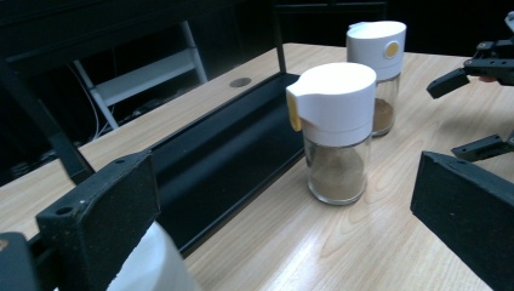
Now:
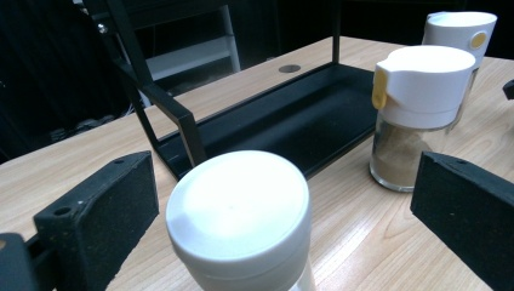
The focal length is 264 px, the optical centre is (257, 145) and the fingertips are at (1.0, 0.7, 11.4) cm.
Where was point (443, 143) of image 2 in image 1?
[367, 154]
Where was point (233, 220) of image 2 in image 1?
out of view
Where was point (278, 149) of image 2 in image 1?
[223, 172]
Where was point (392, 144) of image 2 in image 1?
[319, 162]
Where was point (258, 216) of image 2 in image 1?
out of view
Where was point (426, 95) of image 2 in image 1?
[335, 115]
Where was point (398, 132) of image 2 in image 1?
[322, 151]
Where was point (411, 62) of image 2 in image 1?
[318, 84]
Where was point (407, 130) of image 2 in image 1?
[329, 148]
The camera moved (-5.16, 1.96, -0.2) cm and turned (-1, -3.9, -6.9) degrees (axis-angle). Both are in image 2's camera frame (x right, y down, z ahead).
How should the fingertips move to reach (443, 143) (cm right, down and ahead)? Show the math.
In image 1: (367, 154)
Lens distortion: small
With the camera's turn undone = (367, 154) rotated by (1, 3.9, 6.9) degrees = (387, 164)
Parallax in x = 387 - 443 = -56 px
Pixels from centre = 387 - 257 = 130 px
Depth = (focal length × move right - pixels from centre × move ahead) / parallax = (264 × (-5.16) - 130 × (-0.2)) / (-56) = (-1362.24 - (-26)) / (-56) = -1336.24 / (-56) = 23.9 cm
Right of the camera = (x - centre x) × depth / focal length = (443 - 257) × 23.9 / 264 = 16.8 cm
Down from the camera = (y - centre y) × depth / focal length = (143 - 145) × 23.9 / 264 = -0.2 cm
Offset = (right, down, depth) - fingertips = (16.8, -0.2, 23.9) - (1.0, 0.7, 11.4) = (15.8, -0.9, 12.5) cm
Would closing now pinch that exact spot? no
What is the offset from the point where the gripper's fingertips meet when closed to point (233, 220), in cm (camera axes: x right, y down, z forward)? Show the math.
In image 1: out of view, so can't triangulate
Depth by eye ≈ 9.4 cm
Right of the camera = (x - centre x) × depth / focal length = (233 - 257) × 9.4 / 264 = -0.9 cm
Down from the camera = (y - centre y) × depth / focal length = (220 - 145) × 9.4 / 264 = 2.7 cm
Offset = (right, down, depth) - fingertips = (-0.9, 2.7, 9.4) - (1.0, 0.7, 11.4) = (-1.9, 2.0, -2.0) cm
Would closing now pinch that exact spot? maybe
